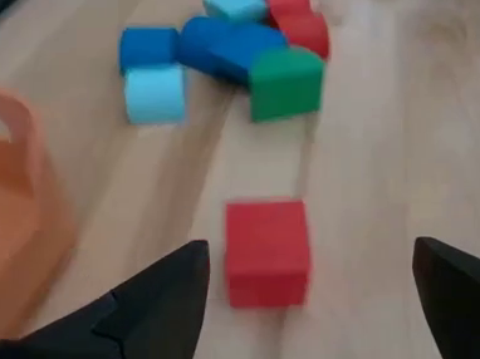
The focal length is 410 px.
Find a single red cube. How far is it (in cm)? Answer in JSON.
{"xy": [267, 252], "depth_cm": 13.7}
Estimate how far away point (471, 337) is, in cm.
8.0
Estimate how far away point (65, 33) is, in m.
0.27
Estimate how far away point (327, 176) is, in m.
0.20
